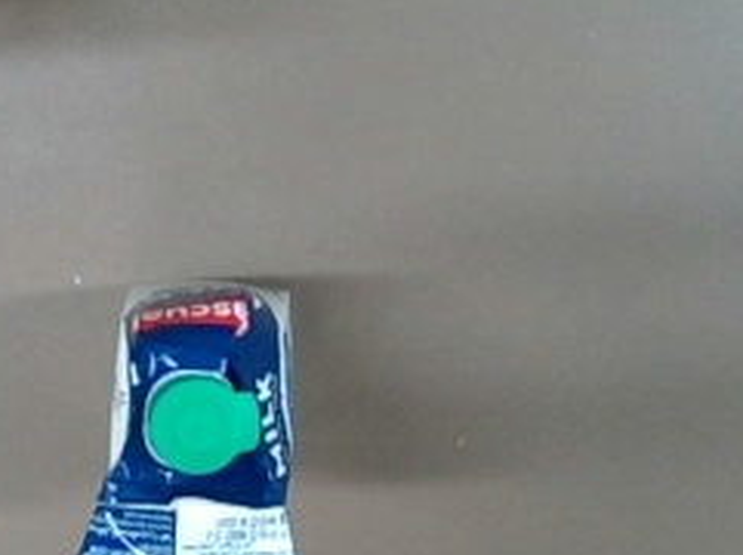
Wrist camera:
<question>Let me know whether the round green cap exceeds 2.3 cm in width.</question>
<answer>Yes</answer>
